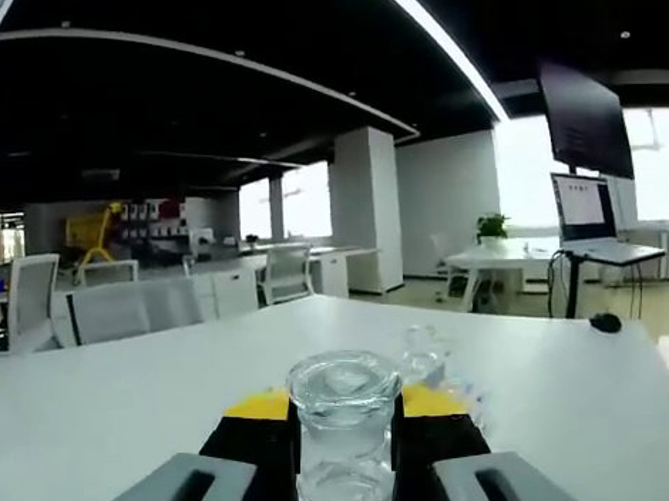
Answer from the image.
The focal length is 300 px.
Of the two, the point at 281,312 and the white bench @ 135,393, the farther is the point at 281,312.
The point at 496,231 has a depth from the camera of 8.5 feet.
Depth comparison of the point at 578,201 and the point at 106,218: the farther is the point at 106,218.
In this photo, of the point at 394,24 and the point at 390,194, the one closer to the camera is the point at 394,24.
